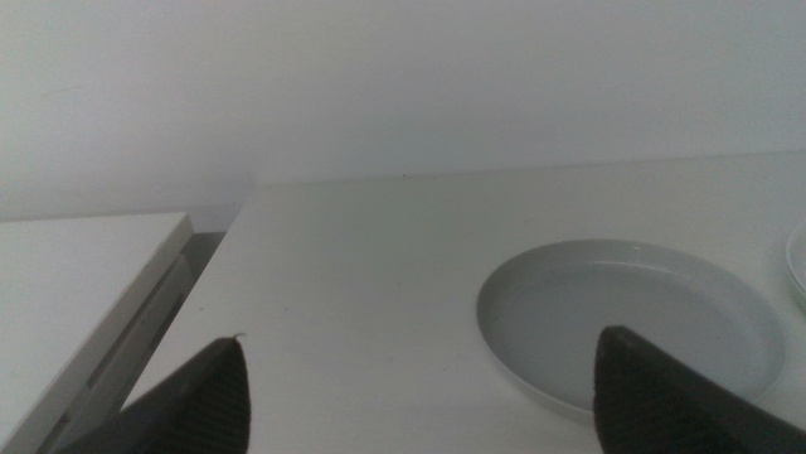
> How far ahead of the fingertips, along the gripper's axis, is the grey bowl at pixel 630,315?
9 in
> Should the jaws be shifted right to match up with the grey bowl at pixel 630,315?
yes
